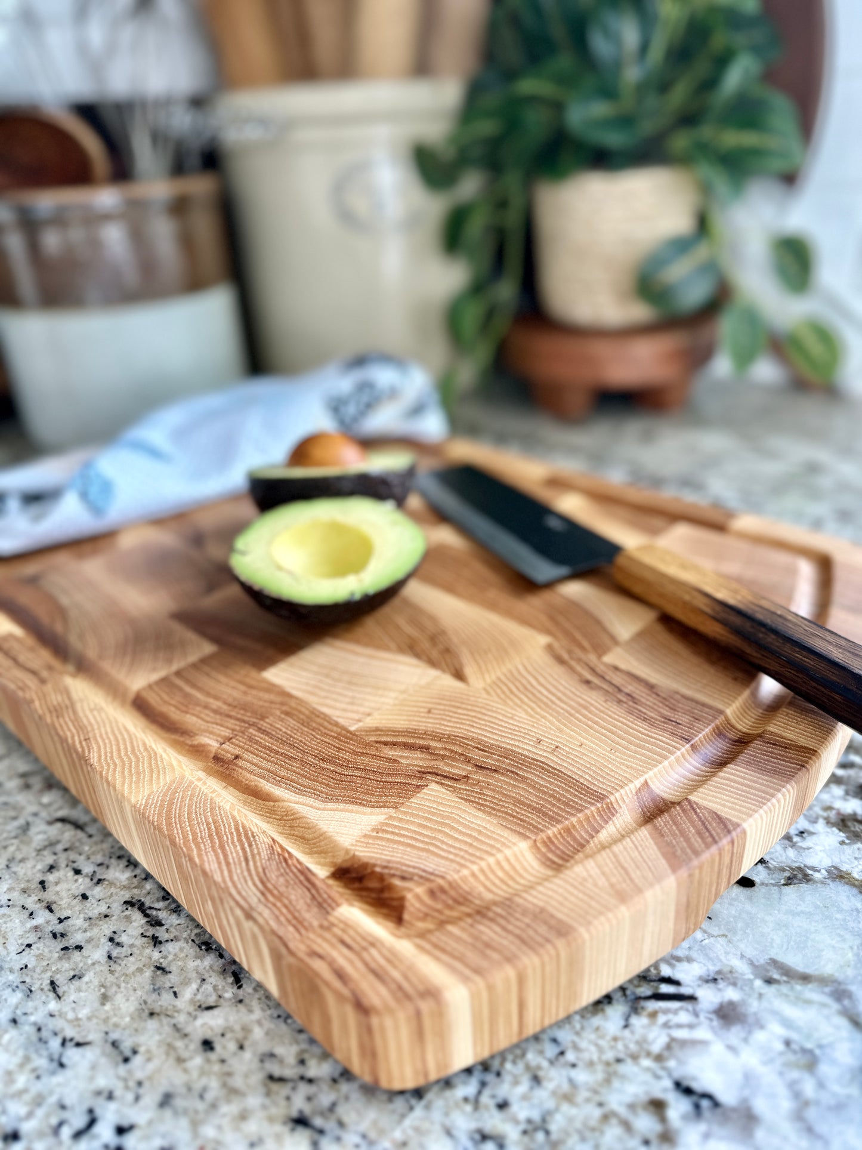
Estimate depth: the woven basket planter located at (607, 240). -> 85 centimeters, roughly.
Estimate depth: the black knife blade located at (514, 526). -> 65 centimeters, roughly.
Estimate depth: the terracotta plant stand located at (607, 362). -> 87 centimeters, roughly.
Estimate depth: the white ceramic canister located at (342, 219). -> 88 centimeters, roughly.
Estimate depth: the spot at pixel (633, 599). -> 60 centimeters, roughly.
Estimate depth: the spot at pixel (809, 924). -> 47 centimeters, roughly.
